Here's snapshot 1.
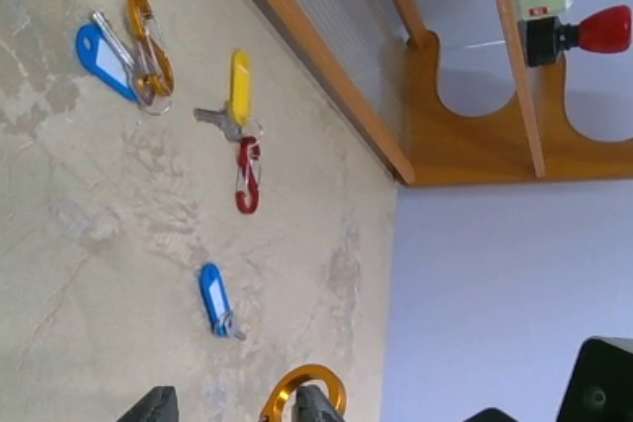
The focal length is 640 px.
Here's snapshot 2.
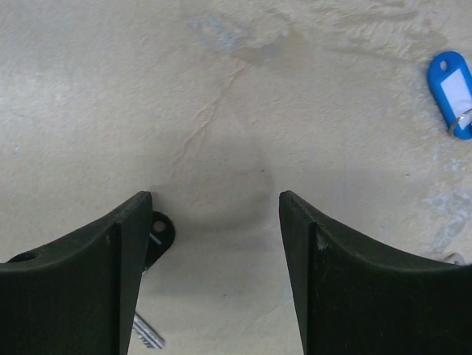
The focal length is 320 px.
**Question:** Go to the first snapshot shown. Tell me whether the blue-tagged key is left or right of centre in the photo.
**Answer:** left

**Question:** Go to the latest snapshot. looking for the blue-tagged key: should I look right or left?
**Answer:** right

